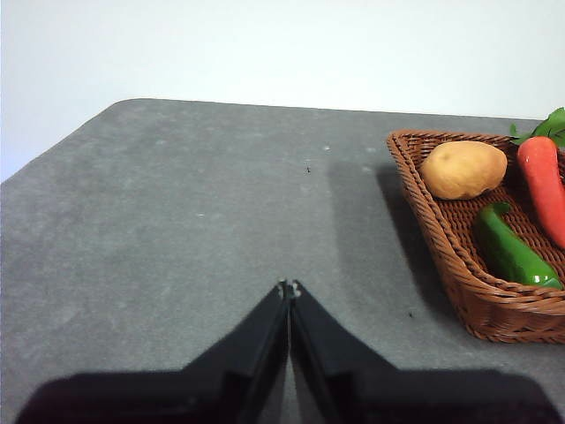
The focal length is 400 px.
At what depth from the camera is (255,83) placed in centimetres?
72.2

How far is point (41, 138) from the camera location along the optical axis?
2.544 ft

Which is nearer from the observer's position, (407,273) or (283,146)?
(407,273)

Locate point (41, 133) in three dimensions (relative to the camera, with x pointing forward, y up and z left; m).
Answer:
(0.771, 0.151, 0.473)

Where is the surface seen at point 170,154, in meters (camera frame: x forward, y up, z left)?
(0.533, 0.078, 0.157)

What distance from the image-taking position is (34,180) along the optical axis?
45.2 cm

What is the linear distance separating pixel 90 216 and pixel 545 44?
0.759 metres

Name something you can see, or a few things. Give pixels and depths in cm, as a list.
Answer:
- brown wicker basket [495, 306]: 24.1 cm
- orange-red carrot [546, 186]: 39.4 cm
- dark-green pepper [509, 249]: 31.4 cm
- tan potato [463, 168]: 40.6 cm

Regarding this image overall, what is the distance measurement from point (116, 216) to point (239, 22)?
42.7 centimetres

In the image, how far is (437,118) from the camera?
741mm

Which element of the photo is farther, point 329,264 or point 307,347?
point 329,264

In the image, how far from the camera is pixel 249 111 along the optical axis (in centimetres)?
71.6

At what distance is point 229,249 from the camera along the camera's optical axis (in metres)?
0.363

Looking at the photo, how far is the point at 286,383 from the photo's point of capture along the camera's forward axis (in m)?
0.249

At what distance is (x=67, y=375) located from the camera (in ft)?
0.805

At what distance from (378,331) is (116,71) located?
0.648 m

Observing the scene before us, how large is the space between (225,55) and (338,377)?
706 millimetres

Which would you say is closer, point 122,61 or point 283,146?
point 283,146
